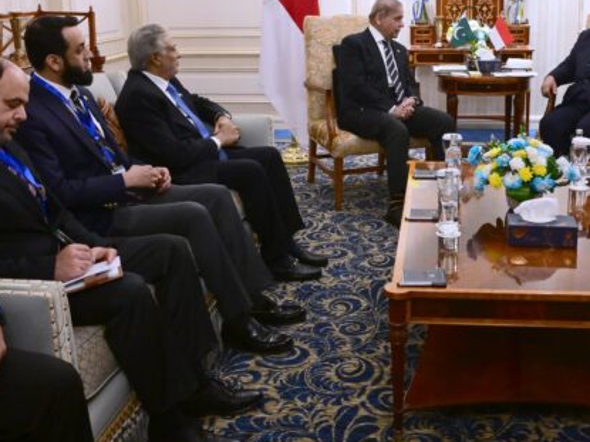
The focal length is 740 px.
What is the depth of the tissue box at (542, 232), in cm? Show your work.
Endpoints: (505, 228), (579, 233)
Real size ~ 27.8 cm
Size in the image = sqrt((579 - 505)**2 + (233 - 228)**2) = 74 px
Depth = focal length * real size / size in the image = 740 * 27.8 / 74 = 278.0 cm
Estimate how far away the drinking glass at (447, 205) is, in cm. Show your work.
Endpoints: (443, 167), (443, 236)
Real size ~ 28.6 cm
Size in the image = 236 - 167 = 69 px
Depth = focal length * real size / size in the image = 740 * 28.6 / 69 = 306.7 cm
